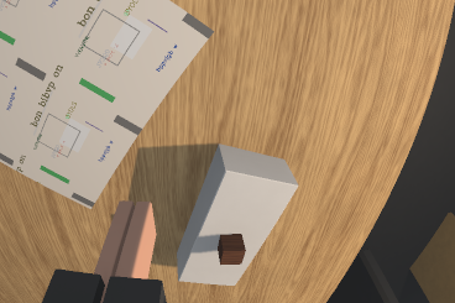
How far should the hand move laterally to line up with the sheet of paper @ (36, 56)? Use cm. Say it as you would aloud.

eleven centimetres left

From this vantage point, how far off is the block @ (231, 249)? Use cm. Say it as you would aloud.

twenty-five centimetres

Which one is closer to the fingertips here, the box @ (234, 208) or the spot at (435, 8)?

the box @ (234, 208)

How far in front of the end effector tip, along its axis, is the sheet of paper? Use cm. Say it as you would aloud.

eleven centimetres

